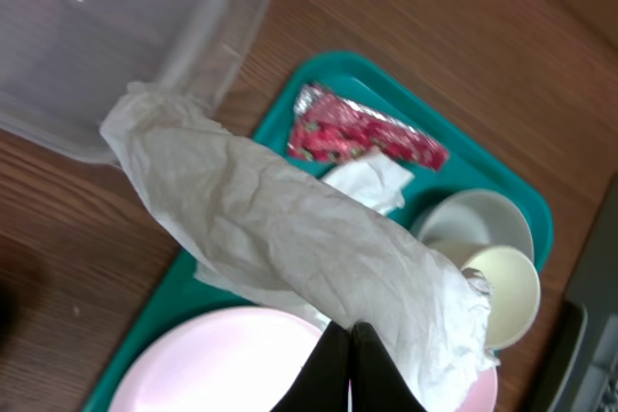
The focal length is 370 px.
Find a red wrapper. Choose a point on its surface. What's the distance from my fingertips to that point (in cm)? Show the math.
Where the fingertips would meet: pixel (347, 338), depth ≈ 9.5 cm
Red wrapper: pixel (339, 129), depth ≈ 30.3 cm
Ahead = object depth - fingertip depth = 30.3 - 9.5 = 20.8 cm
Right of the fingertips ≈ -0.9 cm
Down from the fingertips ≈ -9.6 cm
Distance = √(ahead² + right² + down²) = √(20.8² + (-0.9)² + (-9.6)²) = 22.9 cm
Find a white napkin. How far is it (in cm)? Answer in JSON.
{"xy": [371, 179], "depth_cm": 29.1}
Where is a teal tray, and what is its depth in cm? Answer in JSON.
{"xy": [341, 69], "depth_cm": 30.7}
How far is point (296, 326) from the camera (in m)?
0.308
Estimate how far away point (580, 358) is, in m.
0.366
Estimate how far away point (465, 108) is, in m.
0.358
